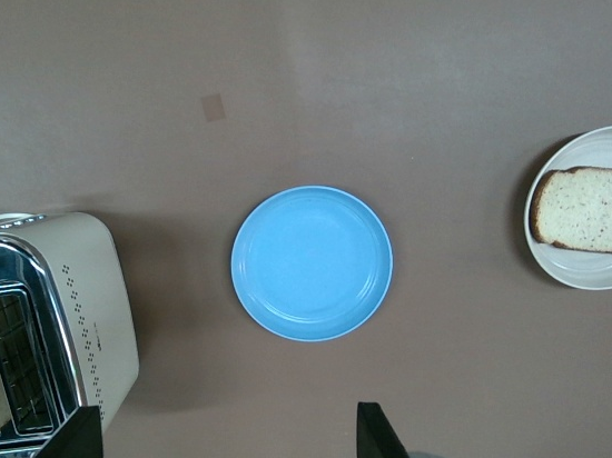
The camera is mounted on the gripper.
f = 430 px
If the blue plate located at [312, 255] were picked up and set down at the toaster, which way would it have moved across the image: left or right?
Left
Moving the gripper 21 in ahead, are its fingertips left short of the toaster? (Y/N)
N
Quick question: up or down in the image to get the gripper away from the toaster?
Down
Quick question: up or down in the image to get the gripper away from the blue plate located at [312, 255]?
Down
